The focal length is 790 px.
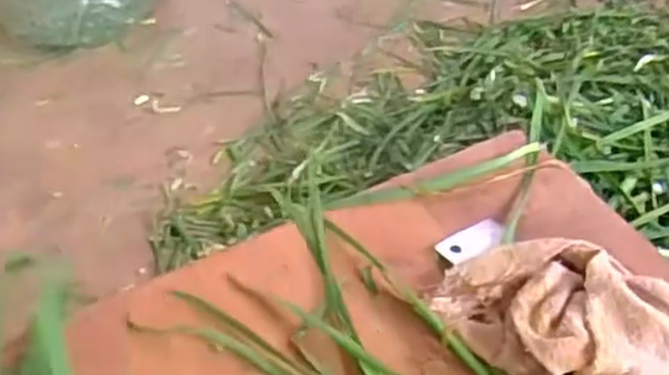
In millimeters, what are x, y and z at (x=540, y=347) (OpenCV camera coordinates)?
(133, 103, 499)

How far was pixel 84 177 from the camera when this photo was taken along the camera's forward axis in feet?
4.48

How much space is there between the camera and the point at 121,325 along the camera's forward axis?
2.007 ft

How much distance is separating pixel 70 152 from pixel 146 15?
1.331ft

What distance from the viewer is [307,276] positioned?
0.62 meters

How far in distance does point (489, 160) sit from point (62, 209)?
0.83 meters

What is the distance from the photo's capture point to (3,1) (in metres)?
1.65

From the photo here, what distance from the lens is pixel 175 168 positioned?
1361mm

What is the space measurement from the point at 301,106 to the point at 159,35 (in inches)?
15.85

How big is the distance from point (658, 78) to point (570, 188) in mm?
560

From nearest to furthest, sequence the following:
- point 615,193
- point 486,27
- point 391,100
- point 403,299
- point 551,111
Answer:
point 403,299 → point 615,193 → point 551,111 → point 391,100 → point 486,27

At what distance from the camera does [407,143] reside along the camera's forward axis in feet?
3.93

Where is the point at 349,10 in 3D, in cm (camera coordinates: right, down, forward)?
(3.4, -37.7, 170.2)

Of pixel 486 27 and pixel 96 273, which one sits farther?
pixel 486 27

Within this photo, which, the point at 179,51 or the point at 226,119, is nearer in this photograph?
the point at 226,119

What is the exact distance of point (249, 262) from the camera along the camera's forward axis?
2.128 ft

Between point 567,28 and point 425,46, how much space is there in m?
0.28

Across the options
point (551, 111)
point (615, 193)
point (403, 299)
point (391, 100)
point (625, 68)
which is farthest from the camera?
point (391, 100)

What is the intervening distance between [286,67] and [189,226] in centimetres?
44.5

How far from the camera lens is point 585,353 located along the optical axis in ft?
1.60

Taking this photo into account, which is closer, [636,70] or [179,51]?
[636,70]

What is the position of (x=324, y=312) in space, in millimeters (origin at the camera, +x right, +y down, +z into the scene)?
(-8, 95, 597)

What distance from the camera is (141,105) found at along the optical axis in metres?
1.51
